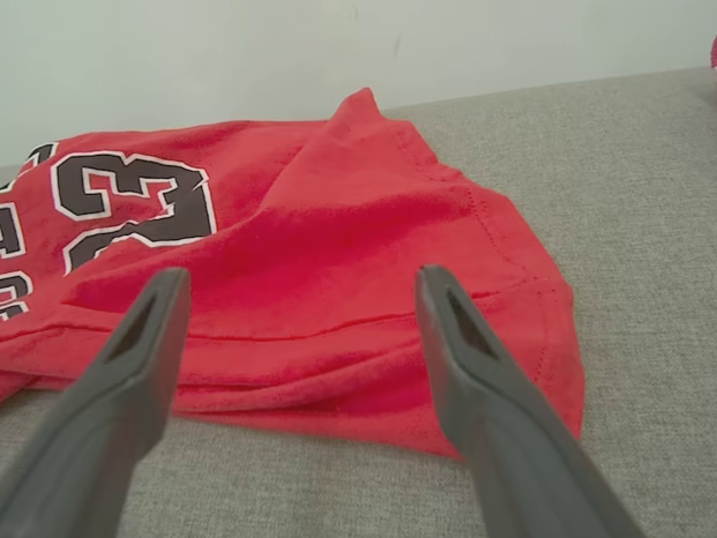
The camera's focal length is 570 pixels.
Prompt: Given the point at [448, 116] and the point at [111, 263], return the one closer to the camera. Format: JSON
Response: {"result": "point at [111, 263]"}

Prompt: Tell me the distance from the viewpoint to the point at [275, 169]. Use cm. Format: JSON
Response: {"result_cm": 28.8}

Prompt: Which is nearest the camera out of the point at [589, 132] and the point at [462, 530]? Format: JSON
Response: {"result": "point at [462, 530]"}

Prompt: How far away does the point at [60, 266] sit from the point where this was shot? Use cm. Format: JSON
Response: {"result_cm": 26.5}

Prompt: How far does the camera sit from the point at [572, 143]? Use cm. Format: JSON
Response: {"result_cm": 30.1}

